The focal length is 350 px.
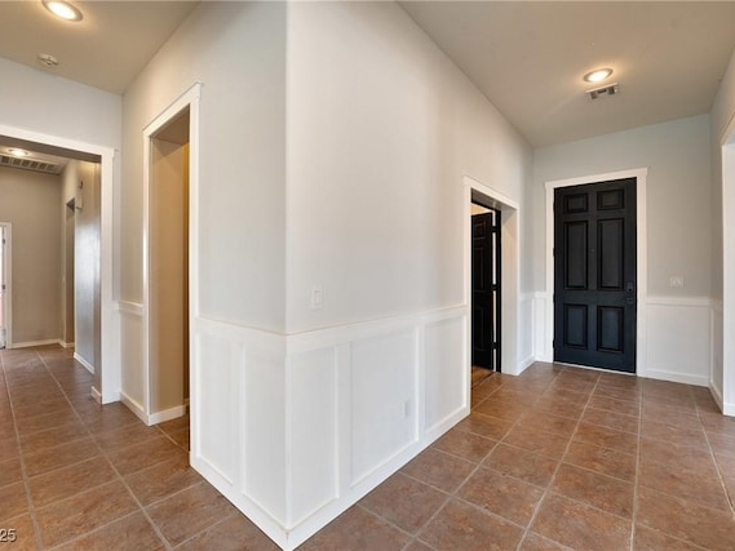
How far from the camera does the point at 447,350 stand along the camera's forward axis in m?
2.83

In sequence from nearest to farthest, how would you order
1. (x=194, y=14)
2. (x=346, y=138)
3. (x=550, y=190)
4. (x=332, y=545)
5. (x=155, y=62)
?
(x=332, y=545)
(x=346, y=138)
(x=194, y=14)
(x=155, y=62)
(x=550, y=190)

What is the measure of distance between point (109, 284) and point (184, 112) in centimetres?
188

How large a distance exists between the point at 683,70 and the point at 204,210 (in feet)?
13.3

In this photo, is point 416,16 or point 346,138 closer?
point 346,138

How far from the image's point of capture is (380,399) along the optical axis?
2125 millimetres

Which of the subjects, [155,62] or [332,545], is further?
[155,62]

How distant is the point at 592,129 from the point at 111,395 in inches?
234

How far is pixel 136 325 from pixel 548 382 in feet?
13.9

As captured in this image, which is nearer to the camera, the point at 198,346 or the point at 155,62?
the point at 198,346

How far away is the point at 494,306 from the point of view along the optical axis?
4535mm

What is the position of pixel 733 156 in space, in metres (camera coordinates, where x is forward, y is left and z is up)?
(3.16, -3.14, 1.02)

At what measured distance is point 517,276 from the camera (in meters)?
4.32

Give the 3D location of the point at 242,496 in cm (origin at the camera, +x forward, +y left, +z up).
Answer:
(186, 67, -117)

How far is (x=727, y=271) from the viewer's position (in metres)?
3.18

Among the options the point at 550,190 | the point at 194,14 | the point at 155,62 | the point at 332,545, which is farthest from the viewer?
the point at 550,190

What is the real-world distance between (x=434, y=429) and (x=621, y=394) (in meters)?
2.35

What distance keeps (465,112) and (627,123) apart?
239 cm

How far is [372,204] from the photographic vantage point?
81.6 inches

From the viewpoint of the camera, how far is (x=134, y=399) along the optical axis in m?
3.05

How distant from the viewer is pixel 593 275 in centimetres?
460

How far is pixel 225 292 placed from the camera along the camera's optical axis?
6.50ft

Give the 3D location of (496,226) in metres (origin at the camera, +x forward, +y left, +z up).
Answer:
(4.47, -1.60, 0.61)
